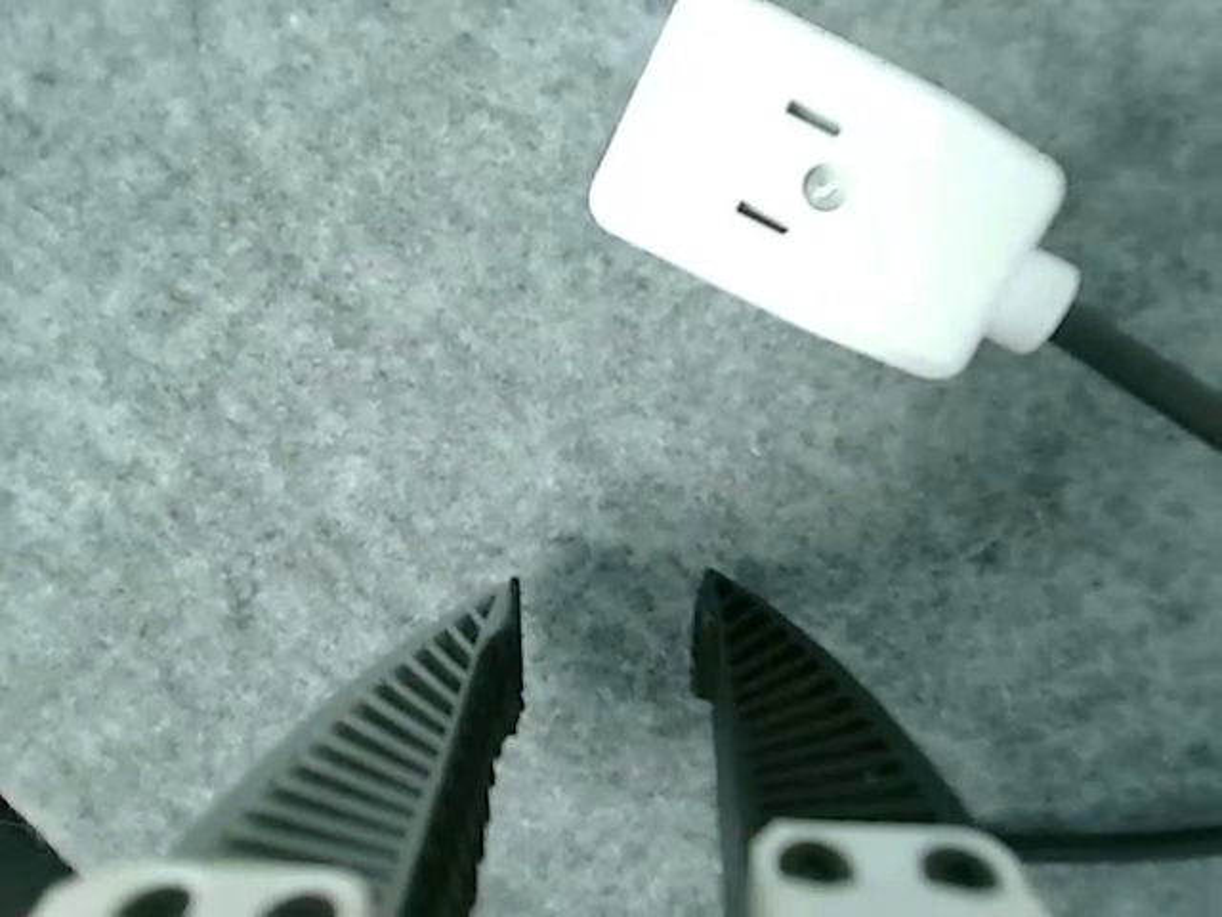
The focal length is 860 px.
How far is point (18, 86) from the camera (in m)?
0.115
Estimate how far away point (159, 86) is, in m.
0.114
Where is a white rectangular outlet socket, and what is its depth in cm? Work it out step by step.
Pixel: (825, 188)
Edge pixels: (635, 92), (1008, 277)
Size in pixels = √((1008 − 635)² + (277 − 92)²) = 416 px
Actual size ≈ 4.6 cm
Depth = focal length × actual size / size in pixels = 860 × 4.6 / 416 = 9.5 cm
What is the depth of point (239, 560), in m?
0.127
